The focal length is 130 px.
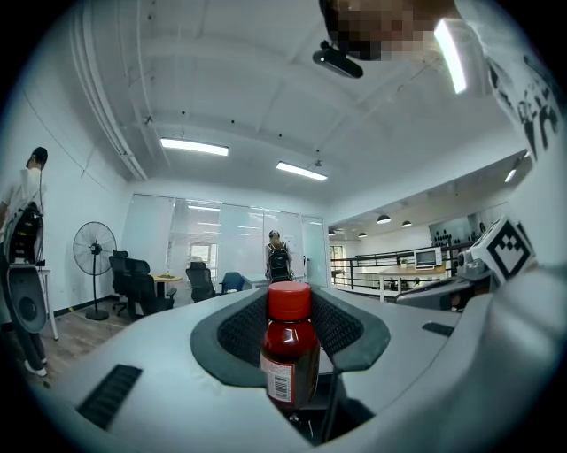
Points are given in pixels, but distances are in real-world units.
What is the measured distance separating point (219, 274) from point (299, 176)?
3.62 meters

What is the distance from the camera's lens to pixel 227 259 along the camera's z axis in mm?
2746

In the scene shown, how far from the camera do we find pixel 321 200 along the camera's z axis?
4.43 meters

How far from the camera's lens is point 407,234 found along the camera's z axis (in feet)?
14.57

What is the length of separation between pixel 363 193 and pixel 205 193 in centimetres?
401.3

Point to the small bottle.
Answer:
(290, 355)

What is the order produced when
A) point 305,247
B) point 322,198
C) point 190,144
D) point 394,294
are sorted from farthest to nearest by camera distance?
point 322,198 → point 305,247 → point 394,294 → point 190,144

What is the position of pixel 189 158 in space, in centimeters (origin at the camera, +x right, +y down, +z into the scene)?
(-247.2, -166.5, 273.2)

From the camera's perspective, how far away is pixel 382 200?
109.61 inches

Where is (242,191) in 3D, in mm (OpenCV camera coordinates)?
(-1138, -841, 3255)

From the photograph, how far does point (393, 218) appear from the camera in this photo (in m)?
4.93

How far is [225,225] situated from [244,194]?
94.1 cm

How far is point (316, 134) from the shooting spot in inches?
105.78

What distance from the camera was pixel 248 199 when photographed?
3292 millimetres

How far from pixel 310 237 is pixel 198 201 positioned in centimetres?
317.7

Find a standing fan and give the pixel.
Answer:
(94,256)

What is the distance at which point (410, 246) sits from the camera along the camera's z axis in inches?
166.68

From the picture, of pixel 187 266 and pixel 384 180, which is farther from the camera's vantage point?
pixel 384 180

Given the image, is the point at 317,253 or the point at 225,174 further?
the point at 317,253
